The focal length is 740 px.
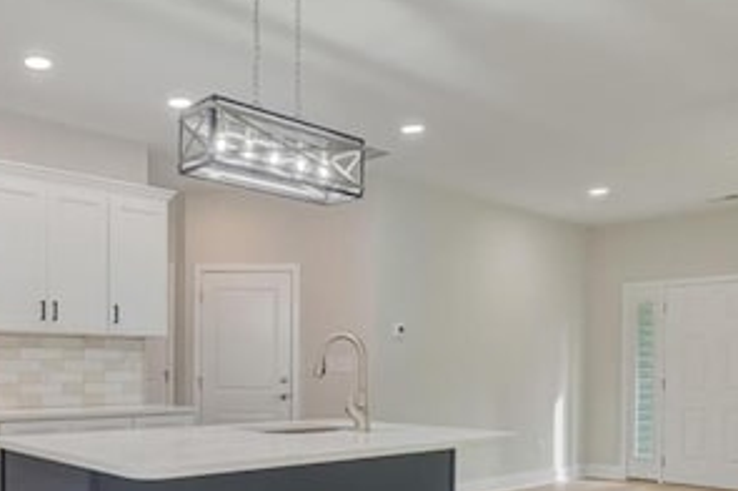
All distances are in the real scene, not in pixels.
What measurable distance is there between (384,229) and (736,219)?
12.7 feet

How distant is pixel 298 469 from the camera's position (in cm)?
261

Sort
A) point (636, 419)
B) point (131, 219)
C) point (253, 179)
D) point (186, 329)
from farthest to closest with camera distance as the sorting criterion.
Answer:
point (636, 419) > point (186, 329) > point (131, 219) > point (253, 179)

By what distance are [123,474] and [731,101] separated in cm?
452

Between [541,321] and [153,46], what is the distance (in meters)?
5.68

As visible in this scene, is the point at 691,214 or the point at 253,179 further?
the point at 691,214

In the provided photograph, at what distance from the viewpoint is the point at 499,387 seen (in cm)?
761

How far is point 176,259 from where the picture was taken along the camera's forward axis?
623cm

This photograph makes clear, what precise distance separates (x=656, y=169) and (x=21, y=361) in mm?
5171

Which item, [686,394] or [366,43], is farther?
[686,394]

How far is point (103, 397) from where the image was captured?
485 cm

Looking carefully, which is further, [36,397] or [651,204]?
[651,204]

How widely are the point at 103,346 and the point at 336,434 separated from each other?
8.59 ft

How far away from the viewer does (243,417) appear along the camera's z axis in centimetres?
610

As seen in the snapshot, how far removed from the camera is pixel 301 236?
21.1 ft

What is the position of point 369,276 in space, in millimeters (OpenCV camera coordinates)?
(-36, 275, 6218)

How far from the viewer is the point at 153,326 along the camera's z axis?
16.1 feet

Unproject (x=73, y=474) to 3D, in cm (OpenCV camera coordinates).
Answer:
(-89, 69, 204)

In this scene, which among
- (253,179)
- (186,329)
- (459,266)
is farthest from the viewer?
(459,266)

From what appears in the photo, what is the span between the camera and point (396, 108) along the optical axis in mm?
4897

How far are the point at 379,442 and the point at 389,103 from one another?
2.63 metres

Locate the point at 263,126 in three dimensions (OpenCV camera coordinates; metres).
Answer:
(-0.42, -0.45, 2.93)

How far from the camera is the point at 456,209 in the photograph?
24.1 ft
